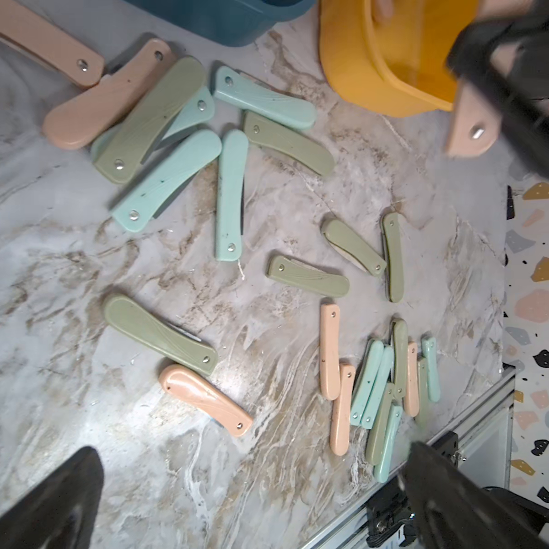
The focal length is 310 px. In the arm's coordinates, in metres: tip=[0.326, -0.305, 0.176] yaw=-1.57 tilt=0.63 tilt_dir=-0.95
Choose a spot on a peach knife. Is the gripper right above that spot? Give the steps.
Peach knife: at (181, 382)
Going straight down, the gripper lands at: (146, 337)
Error right in the picture ≈ 0.025 m
Error up in the picture ≈ -0.038 m
Picture right, in the arm's axes = (cos(yaw), sin(yaw)) = (cos(-1.57), sin(-1.57)) = (0.001, -1.000)
Picture up, in the arm's axes = (-sin(yaw), cos(yaw)) = (1.000, 0.001)
Move = error right * picture right + error up * picture up = 0.025 * (0.001, -1.000) + (-0.038) * (1.000, 0.001) = (-0.038, -0.025) m
New position = tip + move = (0.326, -0.305) + (-0.038, -0.025) = (0.288, -0.330) m
Length of the move = sqrt((-0.038)^2 + (-0.025)^2) = 0.045 m
Lined up (within 0.02 m)? 0.045 >= 0.02, so no
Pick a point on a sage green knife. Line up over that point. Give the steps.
Sage green knife: at (126, 315)
Going straight down, the gripper lands at: (146, 337)
Error right in the picture ≈ -0.013 m
Error up in the picture ≈ 0.016 m
Picture right, in the arm's axes = (cos(yaw), sin(yaw)) = (cos(-1.57), sin(-1.57)) = (0.001, -1.000)
Picture up, in the arm's axes = (-sin(yaw), cos(yaw)) = (1.000, 0.001)
Move = error right * picture right + error up * picture up = -0.013 * (0.001, -1.000) + 0.016 * (1.000, 0.001) = (0.016, 0.013) m
New position = tip + move = (0.326, -0.305) + (0.016, 0.013) = (0.342, -0.292) m
Length of the move = sqrt(0.016^2 + 0.013^2) = 0.021 m
Lined up before the move (within 0.02 m)? 0.021 >= 0.02, so no
